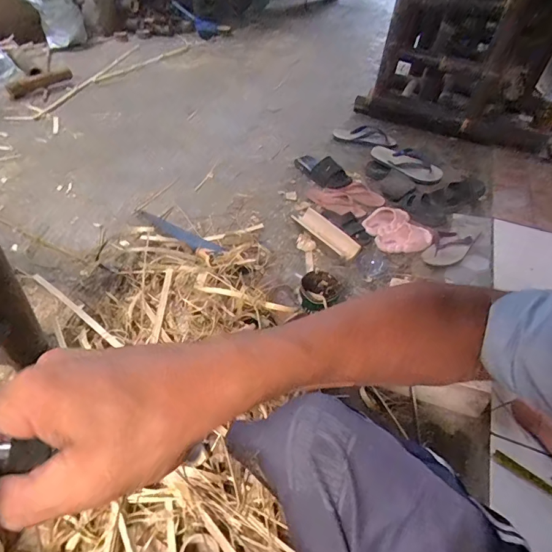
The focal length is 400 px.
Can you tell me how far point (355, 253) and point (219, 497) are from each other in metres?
0.743

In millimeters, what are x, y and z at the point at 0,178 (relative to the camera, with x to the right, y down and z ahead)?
(-895, -315, 1302)

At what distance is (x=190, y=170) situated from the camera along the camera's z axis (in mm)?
1459

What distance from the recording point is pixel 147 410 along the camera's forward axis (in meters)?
0.186

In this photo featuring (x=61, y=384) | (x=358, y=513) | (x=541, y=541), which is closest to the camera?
(x=61, y=384)

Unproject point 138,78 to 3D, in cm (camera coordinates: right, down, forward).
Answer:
(-59.2, -85.4, 173.4)

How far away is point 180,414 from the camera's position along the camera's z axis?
19.3cm

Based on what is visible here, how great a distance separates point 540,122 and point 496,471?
1.664 meters

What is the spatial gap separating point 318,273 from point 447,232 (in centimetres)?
49.4

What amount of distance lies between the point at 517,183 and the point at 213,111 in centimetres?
114.9

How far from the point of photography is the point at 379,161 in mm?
1443

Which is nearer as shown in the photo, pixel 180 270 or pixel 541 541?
pixel 541 541

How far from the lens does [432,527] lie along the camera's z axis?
0.393m

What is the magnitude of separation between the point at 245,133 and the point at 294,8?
2.773ft

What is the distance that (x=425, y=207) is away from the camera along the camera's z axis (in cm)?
134.6

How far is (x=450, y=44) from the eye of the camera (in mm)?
1370

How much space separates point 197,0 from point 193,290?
1.983 metres

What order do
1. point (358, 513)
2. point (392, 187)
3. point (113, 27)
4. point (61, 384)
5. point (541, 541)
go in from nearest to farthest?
point (61, 384) < point (358, 513) < point (541, 541) < point (392, 187) < point (113, 27)

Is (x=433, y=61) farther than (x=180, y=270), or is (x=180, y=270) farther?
(x=433, y=61)

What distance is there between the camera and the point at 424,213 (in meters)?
1.340

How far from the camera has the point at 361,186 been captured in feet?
4.624

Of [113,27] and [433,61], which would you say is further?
[113,27]

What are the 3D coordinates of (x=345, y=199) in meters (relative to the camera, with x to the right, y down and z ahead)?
(0.233, -0.259, 1.353)
